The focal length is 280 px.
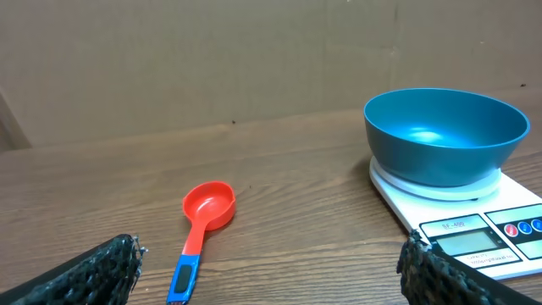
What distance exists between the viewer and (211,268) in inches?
11.31

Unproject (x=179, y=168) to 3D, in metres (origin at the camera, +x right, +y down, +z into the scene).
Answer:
(-0.156, 0.025, 0.466)

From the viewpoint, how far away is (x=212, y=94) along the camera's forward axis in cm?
58.1

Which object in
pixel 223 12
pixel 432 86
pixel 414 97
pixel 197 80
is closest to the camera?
pixel 414 97

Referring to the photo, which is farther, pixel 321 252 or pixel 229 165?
pixel 229 165

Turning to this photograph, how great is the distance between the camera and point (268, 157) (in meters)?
0.472

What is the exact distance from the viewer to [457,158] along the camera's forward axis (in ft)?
0.860

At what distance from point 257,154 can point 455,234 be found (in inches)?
12.05

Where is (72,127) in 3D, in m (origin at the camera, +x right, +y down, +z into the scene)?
(-0.431, -0.055, 0.587)

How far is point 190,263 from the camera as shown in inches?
10.88

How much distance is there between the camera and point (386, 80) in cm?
60.1

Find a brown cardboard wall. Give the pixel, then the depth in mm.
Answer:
(255, 59), 556 mm

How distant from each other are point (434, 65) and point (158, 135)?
0.618 meters

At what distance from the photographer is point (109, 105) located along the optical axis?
0.573m

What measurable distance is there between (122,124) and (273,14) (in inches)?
15.34

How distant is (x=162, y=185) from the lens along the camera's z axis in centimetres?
42.6

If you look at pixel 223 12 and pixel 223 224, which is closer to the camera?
pixel 223 224

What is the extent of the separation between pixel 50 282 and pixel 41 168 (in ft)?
1.954
